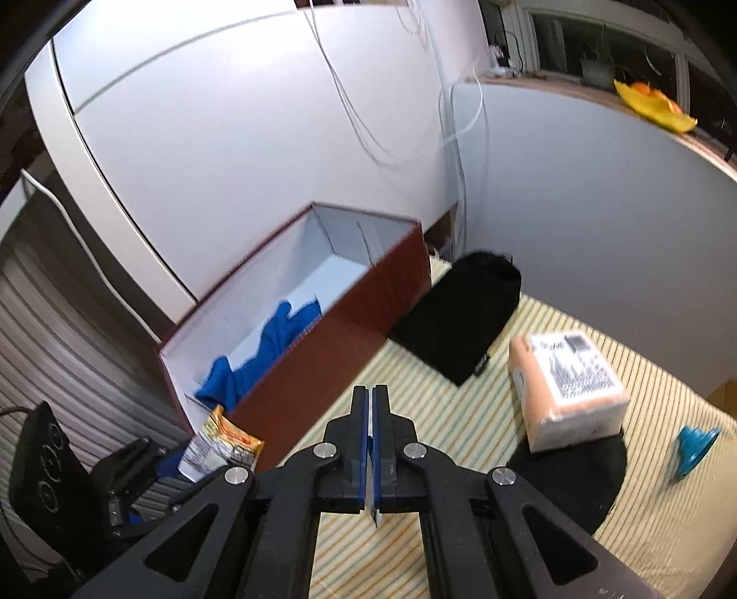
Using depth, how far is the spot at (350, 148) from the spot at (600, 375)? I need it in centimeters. 43.8 cm
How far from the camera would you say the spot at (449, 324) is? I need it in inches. 11.7 in
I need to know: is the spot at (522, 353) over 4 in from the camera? yes
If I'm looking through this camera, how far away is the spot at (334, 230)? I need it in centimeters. 40.8 cm
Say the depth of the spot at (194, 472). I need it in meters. 0.141 m
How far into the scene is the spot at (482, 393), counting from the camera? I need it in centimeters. 25.9 cm
